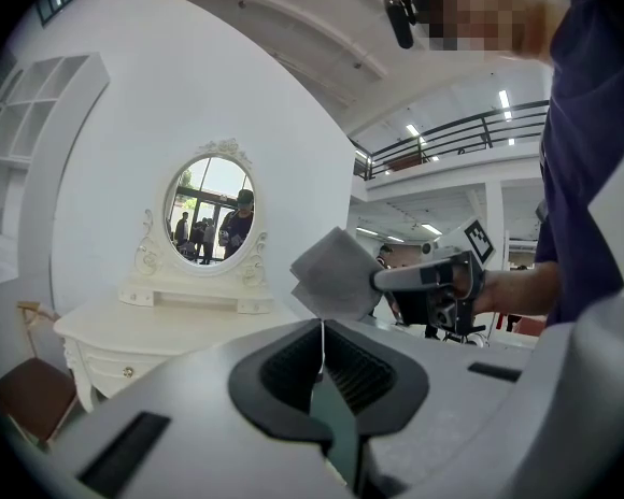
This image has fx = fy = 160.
[request] Give me the range from the camera to pixel x=275, y=168. Answer in millimetres.
[reply] Roughly 930 millimeters.
[request] What is the depth value of pixel x=181, y=261, in millimetres?
[reply] 703 millimeters, roughly.
[request] How far away from the viewer does pixel x=225, y=232 sit, in millimetres?
[reply] 863 millimeters.
[request] Distance from camera: which is greater, pixel x=267, y=216 or pixel x=392, y=239?
[reply] Pixel x=392, y=239, I'd say.
[request] Say which is nearer to the lens: pixel x=412, y=193 or pixel x=306, y=240.
[reply] Pixel x=306, y=240 is closest.
[request] Measure pixel x=275, y=168 to pixel x=412, y=193, straight line. Answer in millimetres.
[reply] approx 3030 millimeters
